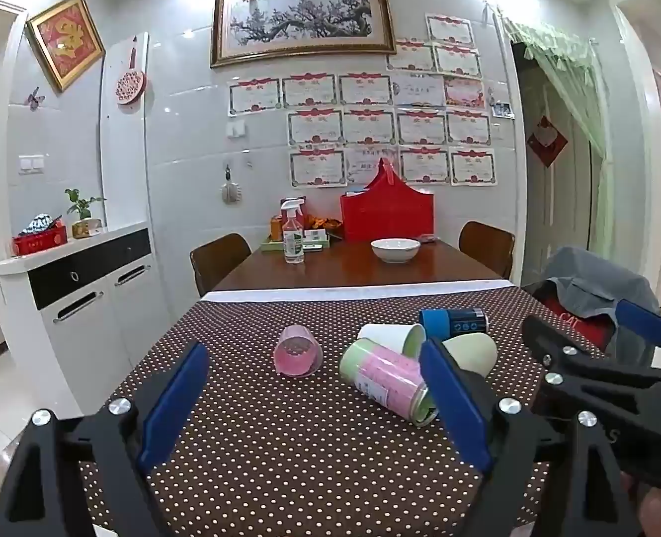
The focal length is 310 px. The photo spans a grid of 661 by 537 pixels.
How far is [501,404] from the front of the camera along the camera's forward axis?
2.82 inches

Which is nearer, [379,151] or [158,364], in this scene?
[158,364]

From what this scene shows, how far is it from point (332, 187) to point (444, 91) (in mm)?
818

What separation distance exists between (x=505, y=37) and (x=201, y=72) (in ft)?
5.928

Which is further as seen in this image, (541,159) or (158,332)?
(541,159)

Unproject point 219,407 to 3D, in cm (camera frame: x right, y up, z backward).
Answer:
(-14.6, -18.9, -36.2)

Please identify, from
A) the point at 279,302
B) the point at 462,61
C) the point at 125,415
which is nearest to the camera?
the point at 125,415

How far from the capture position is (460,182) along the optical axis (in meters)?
1.484

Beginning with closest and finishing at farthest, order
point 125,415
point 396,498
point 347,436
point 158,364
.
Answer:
point 125,415
point 396,498
point 347,436
point 158,364

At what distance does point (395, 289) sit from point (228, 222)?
109.4 centimetres

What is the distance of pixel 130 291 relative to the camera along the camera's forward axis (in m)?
1.336

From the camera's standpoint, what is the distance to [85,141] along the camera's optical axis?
4.118ft

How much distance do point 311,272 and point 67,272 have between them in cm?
98.6

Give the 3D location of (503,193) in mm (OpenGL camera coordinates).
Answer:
(986, 415, -1495)

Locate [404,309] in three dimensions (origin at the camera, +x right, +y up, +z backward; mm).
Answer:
(161, -89, -650)

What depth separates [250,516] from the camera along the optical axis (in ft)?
0.676

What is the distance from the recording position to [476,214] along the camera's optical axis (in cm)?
153.0

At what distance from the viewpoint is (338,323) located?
1.994 ft

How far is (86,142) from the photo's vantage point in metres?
1.265

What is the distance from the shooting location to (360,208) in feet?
4.379

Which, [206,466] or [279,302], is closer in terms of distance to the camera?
[206,466]

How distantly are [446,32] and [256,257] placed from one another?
1.597 meters

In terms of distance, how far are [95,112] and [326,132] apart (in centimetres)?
147.0
